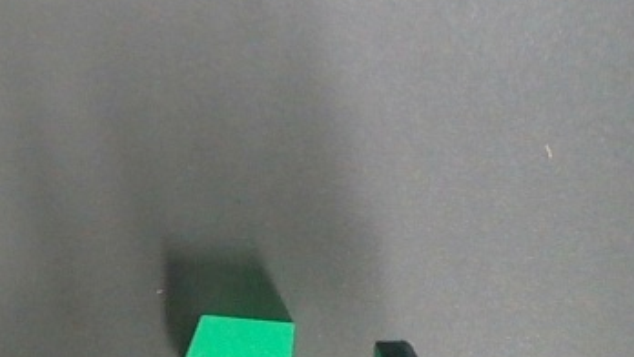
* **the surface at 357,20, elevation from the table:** 0 in.
